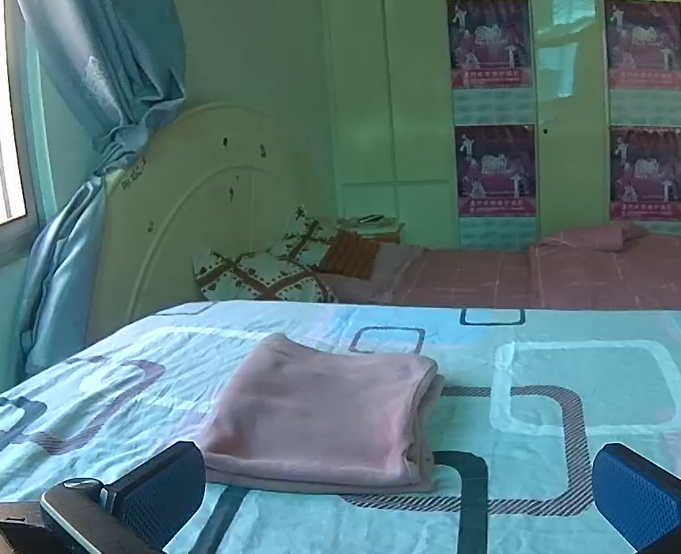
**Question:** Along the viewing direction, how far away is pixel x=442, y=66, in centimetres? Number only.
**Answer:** 270.4

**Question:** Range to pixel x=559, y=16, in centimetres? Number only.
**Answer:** 247.5

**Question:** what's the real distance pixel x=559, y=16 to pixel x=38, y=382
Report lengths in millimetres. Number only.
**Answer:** 2632

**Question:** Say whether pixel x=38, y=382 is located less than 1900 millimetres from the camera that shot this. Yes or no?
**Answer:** yes

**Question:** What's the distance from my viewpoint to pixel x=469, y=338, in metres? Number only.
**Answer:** 0.879

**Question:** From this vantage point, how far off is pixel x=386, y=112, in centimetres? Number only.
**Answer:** 284.6

